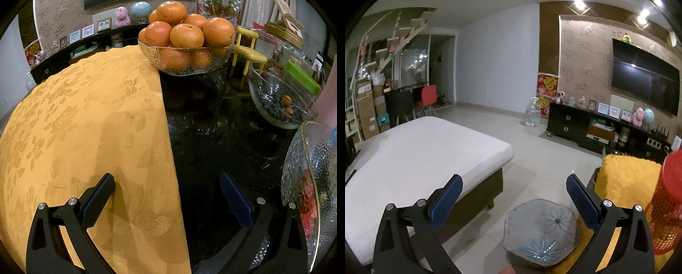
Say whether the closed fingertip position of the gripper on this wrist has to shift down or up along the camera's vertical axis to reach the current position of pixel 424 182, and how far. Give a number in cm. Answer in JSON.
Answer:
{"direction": "down", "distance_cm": 8.6}

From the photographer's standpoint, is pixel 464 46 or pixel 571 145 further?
pixel 464 46

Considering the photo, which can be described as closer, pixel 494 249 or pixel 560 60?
pixel 494 249

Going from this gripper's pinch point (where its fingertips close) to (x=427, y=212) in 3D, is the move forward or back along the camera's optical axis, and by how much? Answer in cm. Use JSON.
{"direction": "back", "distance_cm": 7.2}

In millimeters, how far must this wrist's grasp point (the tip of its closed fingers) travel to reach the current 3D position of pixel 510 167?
953

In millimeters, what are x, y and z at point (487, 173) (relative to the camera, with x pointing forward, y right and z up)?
(441, -91, -115)

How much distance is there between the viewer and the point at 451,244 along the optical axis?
0.440 meters

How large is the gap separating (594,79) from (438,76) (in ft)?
14.267

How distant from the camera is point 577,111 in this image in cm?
132.3

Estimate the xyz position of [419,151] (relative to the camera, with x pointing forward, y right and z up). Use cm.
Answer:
(41.8, -37.6, -4.5)

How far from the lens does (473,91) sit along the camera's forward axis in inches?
110.97

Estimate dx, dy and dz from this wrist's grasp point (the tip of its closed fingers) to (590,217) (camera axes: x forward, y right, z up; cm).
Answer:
(-6.5, 5.2, -1.7)

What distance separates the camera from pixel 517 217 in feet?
1.425

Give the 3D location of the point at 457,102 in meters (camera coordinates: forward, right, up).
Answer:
(3.332, -1.604, 1.067)

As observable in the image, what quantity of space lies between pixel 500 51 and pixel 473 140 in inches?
89.02

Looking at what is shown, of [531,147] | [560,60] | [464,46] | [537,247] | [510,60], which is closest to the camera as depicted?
[537,247]

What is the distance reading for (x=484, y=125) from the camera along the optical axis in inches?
77.06

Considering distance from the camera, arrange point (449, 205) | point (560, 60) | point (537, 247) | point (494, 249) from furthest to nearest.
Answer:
point (560, 60) → point (494, 249) → point (537, 247) → point (449, 205)

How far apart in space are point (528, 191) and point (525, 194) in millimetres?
37

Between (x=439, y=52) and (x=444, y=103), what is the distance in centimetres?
185.0

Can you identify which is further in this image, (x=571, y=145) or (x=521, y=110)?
(x=521, y=110)

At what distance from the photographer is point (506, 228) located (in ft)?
1.282

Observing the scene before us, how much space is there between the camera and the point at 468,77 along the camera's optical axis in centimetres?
276.7

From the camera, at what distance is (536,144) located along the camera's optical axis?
56.85 inches

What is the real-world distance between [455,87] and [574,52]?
10.049 ft

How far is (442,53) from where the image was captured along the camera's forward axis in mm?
2992

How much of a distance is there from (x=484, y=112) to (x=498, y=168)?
7.260ft
